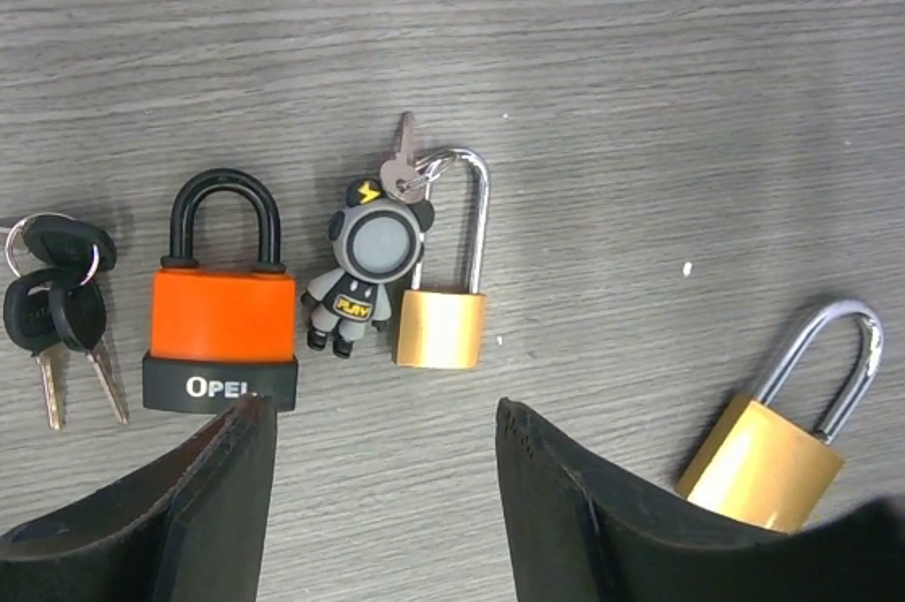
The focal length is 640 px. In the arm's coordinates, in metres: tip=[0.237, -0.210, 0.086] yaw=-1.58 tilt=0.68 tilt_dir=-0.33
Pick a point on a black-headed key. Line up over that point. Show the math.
Black-headed key: pixel (78, 305)
Spot straight below the gripper: (339, 346)
Gap right in the picture ~ -0.077 m
Gap up in the picture ~ 0.019 m
Picture right, in the arm's axes = (cos(yaw), sin(yaw)) = (cos(-1.58), sin(-1.58)) = (-0.009, -1.000)
Picture up, in the arm's axes = (-sin(yaw), cos(yaw)) = (1.000, -0.009)
Move = gap right * picture right + gap up * picture up = -0.077 * (-0.009, -1.000) + 0.019 * (1.000, -0.009) = (0.020, 0.077) m
Target = tip + move = (0.237, -0.210) + (0.020, 0.077) = (0.257, -0.133) m
Length of the move = sqrt(0.020**2 + 0.077**2) = 0.080 m
Lined up before moving (within 0.02 m)? 0.080 >= 0.02, so no
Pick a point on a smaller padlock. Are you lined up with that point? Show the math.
Smaller padlock: pixel (441, 324)
Spot straight below the gripper: (339, 346)
Gap right in the picture ~ 0.033 m
Gap up in the picture ~ 0.007 m
Picture right, in the arm's axes = (cos(yaw), sin(yaw)) = (cos(-1.58), sin(-1.58)) = (-0.009, -1.000)
Picture up, in the arm's axes = (-sin(yaw), cos(yaw)) = (1.000, -0.009)
Move = gap right * picture right + gap up * picture up = 0.033 * (-0.009, -1.000) + 0.007 * (1.000, -0.009) = (0.007, -0.033) m
Target = tip + move = (0.237, -0.210) + (0.007, -0.033) = (0.244, -0.243) m
Length of the move = sqrt(0.007**2 + (-0.033)**2) = 0.034 m
Lined up (within 0.02 m)? 0.034 >= 0.02, so no
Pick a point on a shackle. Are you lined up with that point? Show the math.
Shackle: pixel (873, 337)
Spot straight below the gripper: (339, 346)
Gap right in the picture ~ 0.233 m
Gap up in the picture ~ -0.011 m
Picture right, in the arm's axes = (cos(yaw), sin(yaw)) = (cos(-1.58), sin(-1.58)) = (-0.009, -1.000)
Picture up, in the arm's axes = (-sin(yaw), cos(yaw)) = (1.000, -0.009)
Move = gap right * picture right + gap up * picture up = 0.233 * (-0.009, -1.000) + (-0.011) * (1.000, -0.009) = (-0.013, -0.233) m
Target = tip + move = (0.237, -0.210) + (-0.013, -0.233) = (0.224, -0.443) m
Length of the move = sqrt((-0.013)**2 + (-0.233)**2) = 0.233 m
Lined up (within 0.02 m)? 0.233 >= 0.02, so no
